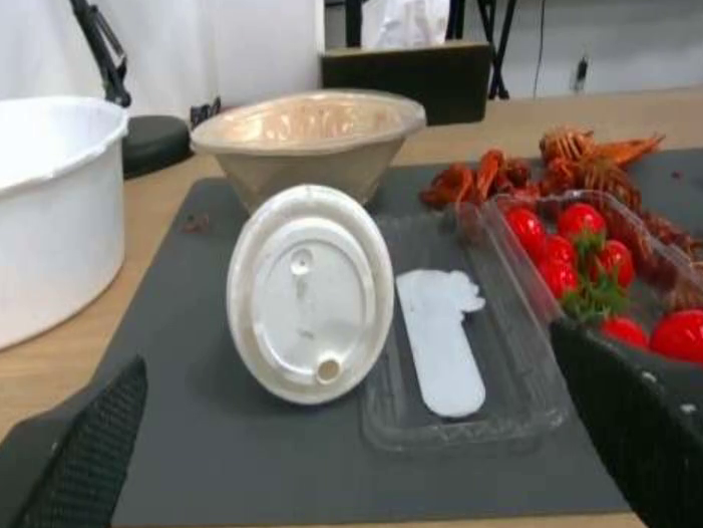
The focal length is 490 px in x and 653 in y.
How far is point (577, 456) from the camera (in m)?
0.236
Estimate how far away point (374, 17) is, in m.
0.687
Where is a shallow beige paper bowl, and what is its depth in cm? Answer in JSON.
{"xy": [293, 152], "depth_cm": 39.1}
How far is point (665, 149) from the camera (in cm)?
56.1
